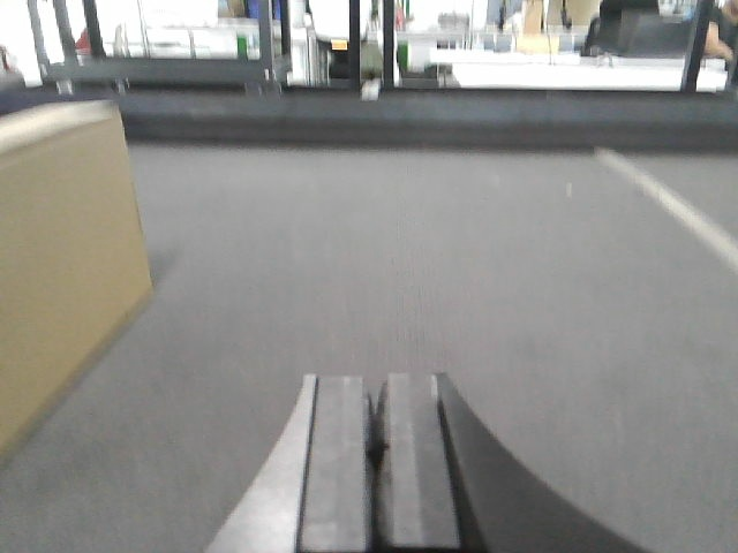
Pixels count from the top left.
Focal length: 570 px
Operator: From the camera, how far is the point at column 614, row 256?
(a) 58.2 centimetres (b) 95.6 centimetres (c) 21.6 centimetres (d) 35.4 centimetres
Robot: a
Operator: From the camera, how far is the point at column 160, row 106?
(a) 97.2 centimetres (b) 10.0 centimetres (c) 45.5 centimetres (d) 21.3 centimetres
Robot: a
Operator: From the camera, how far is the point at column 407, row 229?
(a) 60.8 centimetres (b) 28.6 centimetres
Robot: a
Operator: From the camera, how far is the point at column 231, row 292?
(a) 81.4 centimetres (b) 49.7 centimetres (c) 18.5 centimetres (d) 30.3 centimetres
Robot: b
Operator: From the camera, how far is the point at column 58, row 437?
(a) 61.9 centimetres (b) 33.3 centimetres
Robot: b
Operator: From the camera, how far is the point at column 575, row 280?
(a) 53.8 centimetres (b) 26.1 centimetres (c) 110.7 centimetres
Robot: a
